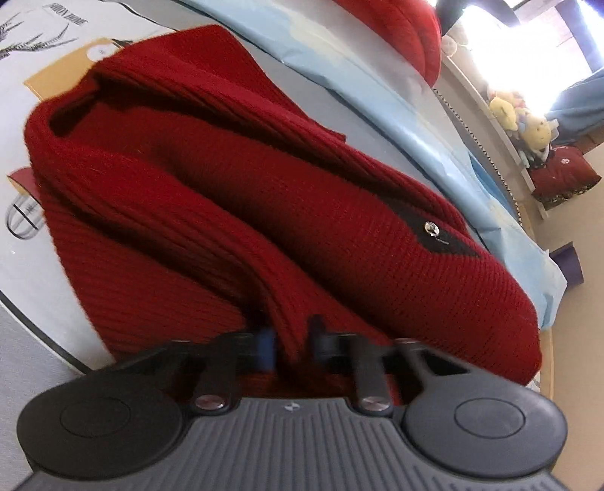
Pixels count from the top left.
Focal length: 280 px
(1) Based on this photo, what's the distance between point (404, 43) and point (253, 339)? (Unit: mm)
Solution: 568 millimeters.
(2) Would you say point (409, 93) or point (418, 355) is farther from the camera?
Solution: Point (409, 93).
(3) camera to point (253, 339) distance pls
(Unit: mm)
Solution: 101 millimeters.
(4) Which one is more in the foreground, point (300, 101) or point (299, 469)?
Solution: Point (299, 469).
